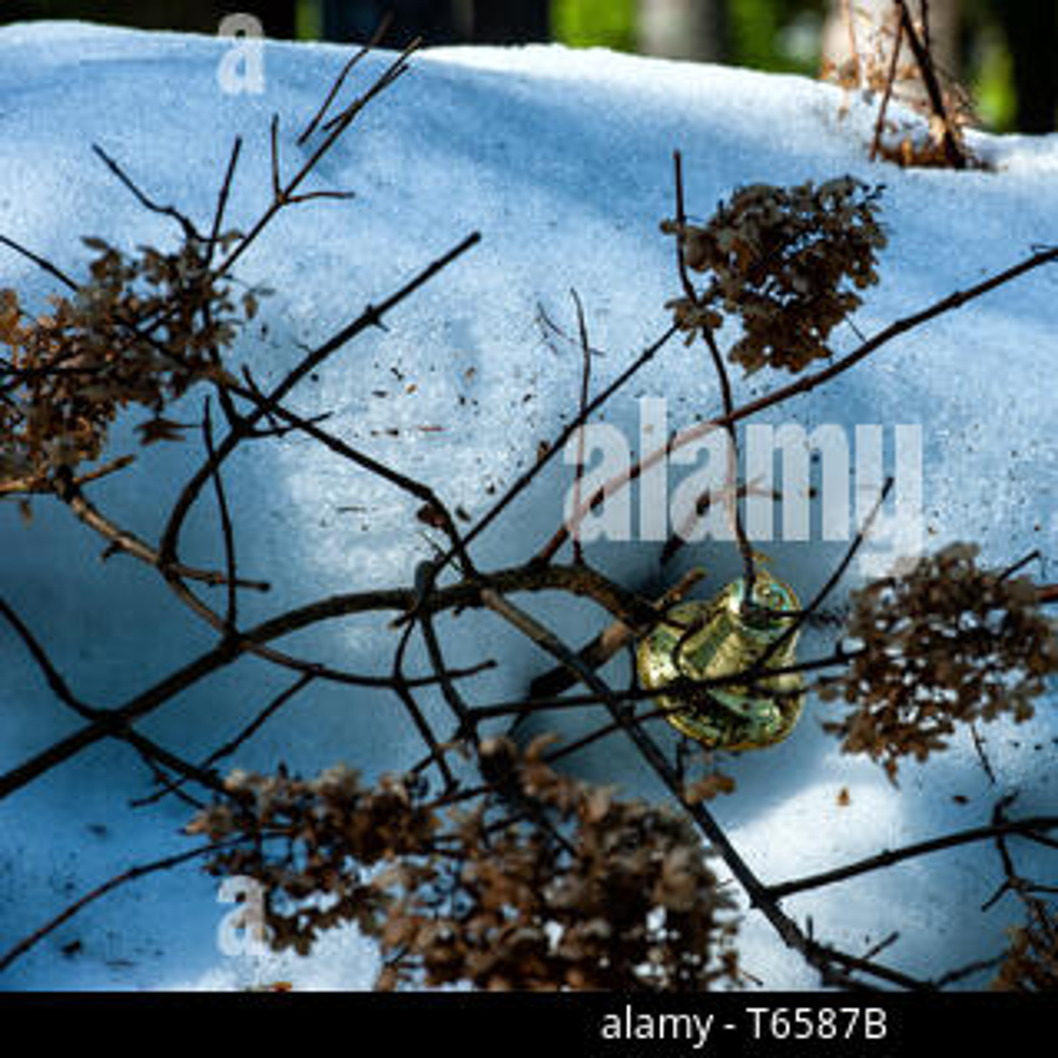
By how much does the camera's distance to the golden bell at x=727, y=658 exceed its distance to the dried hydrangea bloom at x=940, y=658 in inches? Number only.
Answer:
5.2
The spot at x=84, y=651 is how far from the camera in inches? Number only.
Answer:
28.1
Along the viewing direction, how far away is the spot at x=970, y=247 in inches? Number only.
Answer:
35.4
